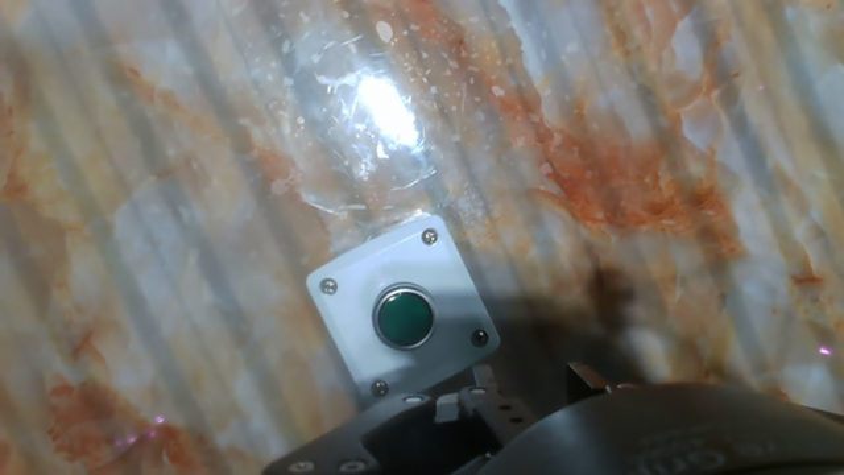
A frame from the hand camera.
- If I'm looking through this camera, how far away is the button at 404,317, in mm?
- 265 mm
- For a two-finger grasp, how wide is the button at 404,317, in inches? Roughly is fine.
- 1 in
